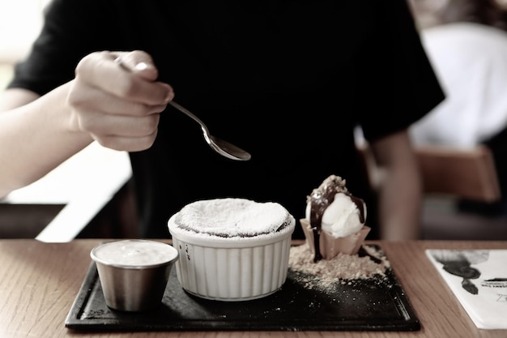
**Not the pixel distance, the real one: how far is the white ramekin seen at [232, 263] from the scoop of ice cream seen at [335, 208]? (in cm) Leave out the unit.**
10.8

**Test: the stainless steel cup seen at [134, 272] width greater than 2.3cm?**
yes

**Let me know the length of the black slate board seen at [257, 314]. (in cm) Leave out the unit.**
24.6

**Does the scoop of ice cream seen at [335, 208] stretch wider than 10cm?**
no

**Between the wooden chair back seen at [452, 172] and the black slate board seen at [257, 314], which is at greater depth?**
wooden chair back

